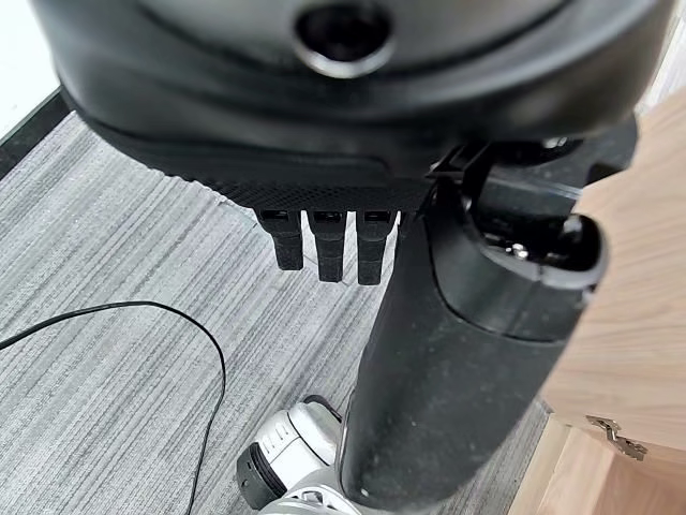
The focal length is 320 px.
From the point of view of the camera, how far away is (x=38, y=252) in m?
0.594

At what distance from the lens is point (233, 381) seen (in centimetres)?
60.9

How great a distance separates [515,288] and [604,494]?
82.1 cm

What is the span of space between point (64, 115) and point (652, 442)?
1.197m

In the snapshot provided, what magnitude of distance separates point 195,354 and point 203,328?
0.158 ft

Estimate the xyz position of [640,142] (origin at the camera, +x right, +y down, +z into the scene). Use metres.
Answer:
(0.245, -0.111, 0.280)

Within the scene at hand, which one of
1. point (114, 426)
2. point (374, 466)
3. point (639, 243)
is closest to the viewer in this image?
point (374, 466)

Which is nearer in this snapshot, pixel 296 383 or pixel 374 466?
pixel 374 466

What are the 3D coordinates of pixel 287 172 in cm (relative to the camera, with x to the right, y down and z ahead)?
(-1.3, -1.8, 6.1)

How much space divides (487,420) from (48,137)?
905mm

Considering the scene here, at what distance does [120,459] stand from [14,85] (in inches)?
26.44

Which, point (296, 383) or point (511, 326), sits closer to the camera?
point (511, 326)

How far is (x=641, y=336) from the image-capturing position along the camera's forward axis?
39.1 centimetres

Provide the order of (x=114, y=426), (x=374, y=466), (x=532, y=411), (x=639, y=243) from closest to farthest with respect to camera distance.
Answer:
(x=374, y=466) → (x=639, y=243) → (x=114, y=426) → (x=532, y=411)

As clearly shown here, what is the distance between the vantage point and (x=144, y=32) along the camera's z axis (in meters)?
0.042

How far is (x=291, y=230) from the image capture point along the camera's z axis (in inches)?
5.51

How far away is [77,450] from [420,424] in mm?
739

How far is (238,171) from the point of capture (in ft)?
0.201

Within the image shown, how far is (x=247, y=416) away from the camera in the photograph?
601 mm

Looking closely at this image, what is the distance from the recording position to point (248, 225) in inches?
26.55

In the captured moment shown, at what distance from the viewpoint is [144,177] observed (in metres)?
0.657

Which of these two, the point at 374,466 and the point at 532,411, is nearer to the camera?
the point at 374,466

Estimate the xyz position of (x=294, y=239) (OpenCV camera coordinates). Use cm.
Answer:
(-3.1, -1.5, 15.9)
